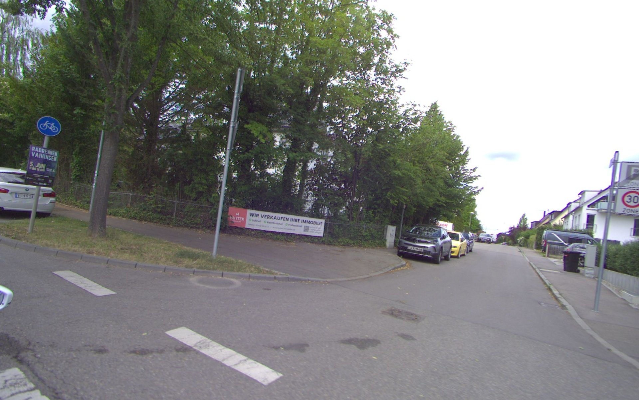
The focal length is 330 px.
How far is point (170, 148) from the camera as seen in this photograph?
13.3 meters

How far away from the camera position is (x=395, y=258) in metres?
12.9

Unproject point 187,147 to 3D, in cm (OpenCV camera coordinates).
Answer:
(-532, -234, 1307)

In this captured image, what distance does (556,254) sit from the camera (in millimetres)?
28012

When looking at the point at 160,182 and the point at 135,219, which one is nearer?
the point at 135,219

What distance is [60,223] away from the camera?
9.74 meters

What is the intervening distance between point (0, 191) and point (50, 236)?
4.15m

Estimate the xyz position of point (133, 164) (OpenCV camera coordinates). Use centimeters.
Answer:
(-884, -204, 1552)

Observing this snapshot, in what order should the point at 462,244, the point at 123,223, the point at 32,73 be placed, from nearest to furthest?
the point at 123,223, the point at 32,73, the point at 462,244

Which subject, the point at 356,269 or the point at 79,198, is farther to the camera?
the point at 79,198

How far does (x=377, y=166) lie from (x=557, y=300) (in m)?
9.07

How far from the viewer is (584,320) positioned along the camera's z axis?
278 inches

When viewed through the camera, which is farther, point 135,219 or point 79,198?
point 79,198

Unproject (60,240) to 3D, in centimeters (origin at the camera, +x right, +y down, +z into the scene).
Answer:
(-548, 64, 690)

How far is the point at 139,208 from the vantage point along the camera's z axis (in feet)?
42.4

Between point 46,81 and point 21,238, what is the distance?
36.0 feet

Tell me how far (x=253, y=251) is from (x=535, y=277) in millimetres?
11773

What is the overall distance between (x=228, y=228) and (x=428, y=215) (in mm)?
15323

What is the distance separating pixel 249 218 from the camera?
1280cm

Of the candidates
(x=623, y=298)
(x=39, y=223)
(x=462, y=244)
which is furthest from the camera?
(x=462, y=244)

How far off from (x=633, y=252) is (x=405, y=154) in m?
9.43

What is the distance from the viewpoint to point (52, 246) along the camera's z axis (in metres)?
6.31

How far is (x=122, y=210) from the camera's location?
43.4 feet
